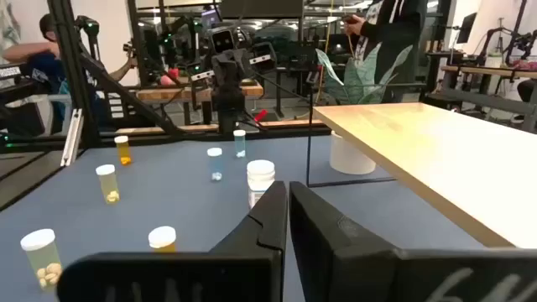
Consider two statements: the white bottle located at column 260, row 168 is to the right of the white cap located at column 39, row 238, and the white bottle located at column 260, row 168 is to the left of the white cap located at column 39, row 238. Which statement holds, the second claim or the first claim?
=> the first claim
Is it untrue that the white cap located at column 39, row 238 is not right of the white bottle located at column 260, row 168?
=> no
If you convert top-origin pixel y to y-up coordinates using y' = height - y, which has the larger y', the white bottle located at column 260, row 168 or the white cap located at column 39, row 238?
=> the white bottle
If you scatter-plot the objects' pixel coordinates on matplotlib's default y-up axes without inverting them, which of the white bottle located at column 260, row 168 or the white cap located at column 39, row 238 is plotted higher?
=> the white cap
